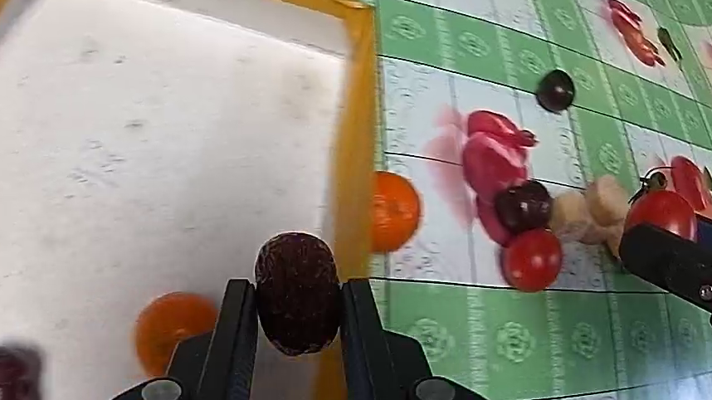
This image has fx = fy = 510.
width of the dark brown wrinkled fruit at pixel (295,264) in scene - 19 mm
the dark brown wrinkled fruit at pixel (295,264) size along longest axis - 29 mm
farther of the orange at pixel (397,207) and the dark brown wrinkled fruit at pixel (295,264) - The orange
